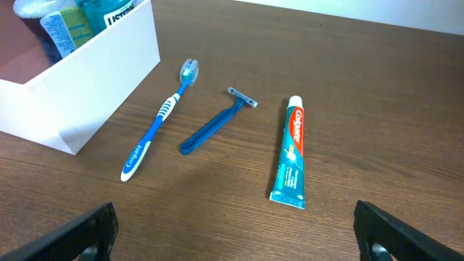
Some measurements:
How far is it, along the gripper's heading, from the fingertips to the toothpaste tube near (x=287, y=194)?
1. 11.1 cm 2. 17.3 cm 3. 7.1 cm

1

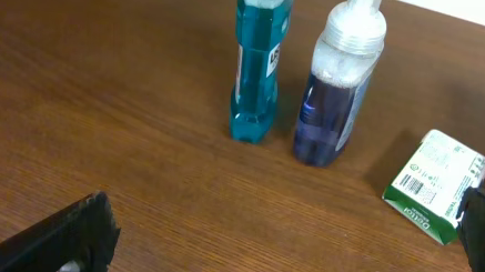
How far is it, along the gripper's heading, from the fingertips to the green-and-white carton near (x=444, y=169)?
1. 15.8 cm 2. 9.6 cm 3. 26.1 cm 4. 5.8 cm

1

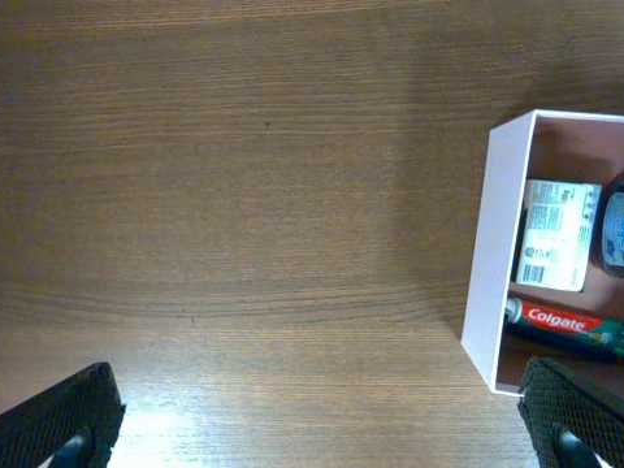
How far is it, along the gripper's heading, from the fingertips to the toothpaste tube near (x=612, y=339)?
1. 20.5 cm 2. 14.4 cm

1

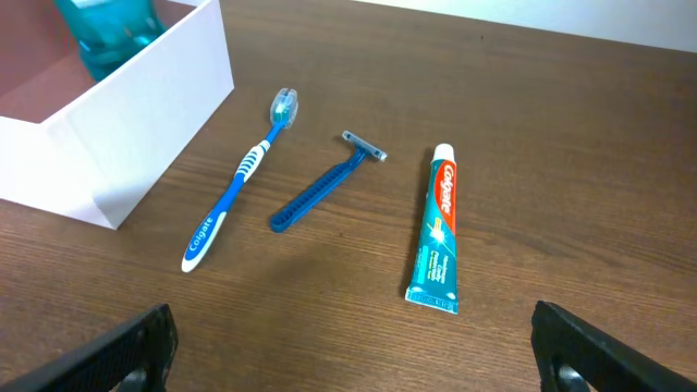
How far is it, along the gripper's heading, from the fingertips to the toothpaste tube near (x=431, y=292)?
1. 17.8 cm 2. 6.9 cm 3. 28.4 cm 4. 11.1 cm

4

